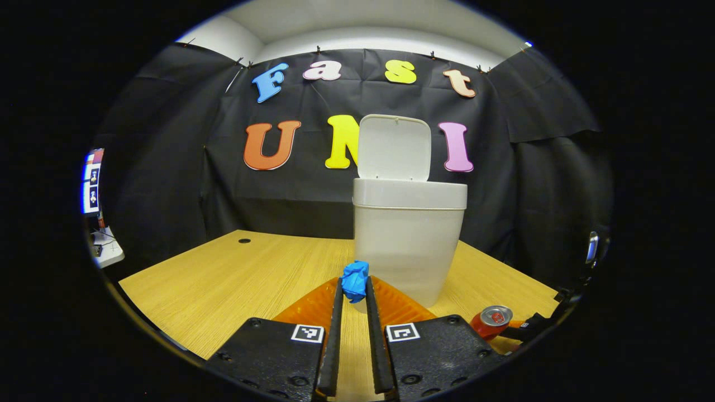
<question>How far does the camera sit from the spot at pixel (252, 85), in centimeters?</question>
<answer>66.2 cm</answer>
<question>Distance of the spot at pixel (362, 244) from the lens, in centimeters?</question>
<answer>25.1 cm</answer>
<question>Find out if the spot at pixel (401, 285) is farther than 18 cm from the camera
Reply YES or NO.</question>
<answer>YES</answer>
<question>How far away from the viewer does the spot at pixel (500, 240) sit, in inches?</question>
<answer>28.6 in</answer>
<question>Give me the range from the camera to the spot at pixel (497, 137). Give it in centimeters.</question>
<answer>64.6 cm</answer>
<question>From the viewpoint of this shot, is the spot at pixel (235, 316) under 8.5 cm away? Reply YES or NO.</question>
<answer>NO</answer>
